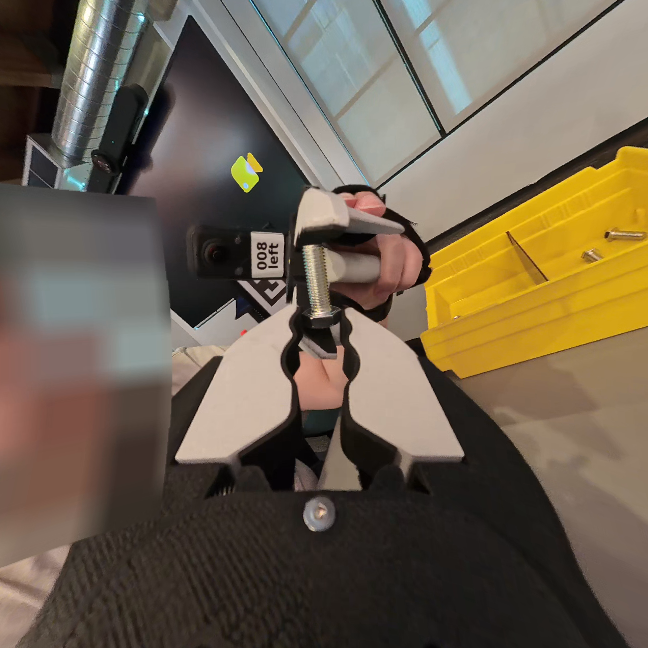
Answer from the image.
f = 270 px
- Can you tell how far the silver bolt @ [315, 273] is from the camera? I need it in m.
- About 0.120 m.
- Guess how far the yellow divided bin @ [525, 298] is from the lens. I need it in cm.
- The depth is 27.4 cm.
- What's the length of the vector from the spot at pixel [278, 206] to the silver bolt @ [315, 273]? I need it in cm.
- That's roughly 145.4 cm.
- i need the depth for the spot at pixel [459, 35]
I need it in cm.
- Approximately 191.8 cm.
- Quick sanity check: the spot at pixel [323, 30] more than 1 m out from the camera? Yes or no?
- Yes
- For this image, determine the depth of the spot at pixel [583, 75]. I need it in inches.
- 71.9 in from the camera.
